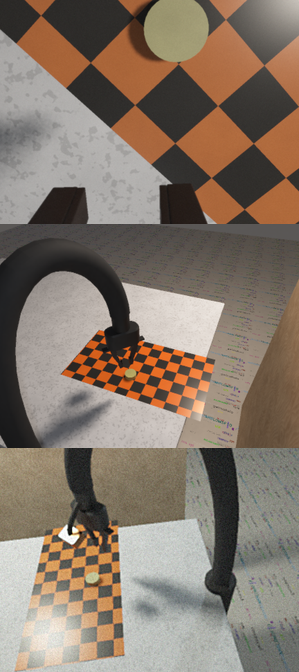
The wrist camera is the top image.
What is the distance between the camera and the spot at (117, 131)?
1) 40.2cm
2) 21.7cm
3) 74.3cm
2
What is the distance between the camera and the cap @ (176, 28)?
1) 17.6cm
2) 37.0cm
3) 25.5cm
1
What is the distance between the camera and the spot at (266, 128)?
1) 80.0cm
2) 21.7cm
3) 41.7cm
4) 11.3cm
2
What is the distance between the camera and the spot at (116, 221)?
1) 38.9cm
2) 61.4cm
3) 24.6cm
3
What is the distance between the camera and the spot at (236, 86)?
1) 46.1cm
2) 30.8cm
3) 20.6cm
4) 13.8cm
3
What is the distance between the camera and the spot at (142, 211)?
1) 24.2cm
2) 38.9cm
1
